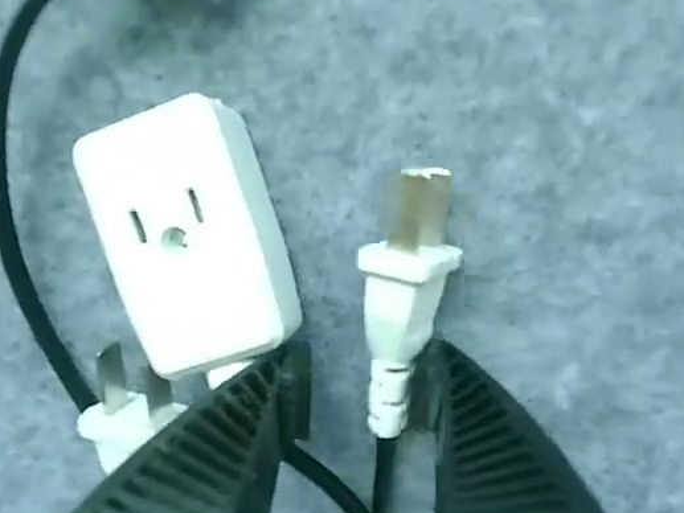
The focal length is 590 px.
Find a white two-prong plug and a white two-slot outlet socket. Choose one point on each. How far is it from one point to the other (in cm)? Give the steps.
White two-prong plug: at (406, 267), depth ≈ 11.2 cm
White two-slot outlet socket: at (171, 177), depth ≈ 10.9 cm
Difference across the image ≈ 4.6 cm
Depth difference = 11.2 − 10.9 = 0.3 cm
Straight-line distance = √(difference across the image² + depth difference²) = √(4.6² + 0.3²) = 4.6 cm
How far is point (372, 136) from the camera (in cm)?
12.3
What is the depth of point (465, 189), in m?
0.122
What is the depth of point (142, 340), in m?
0.116
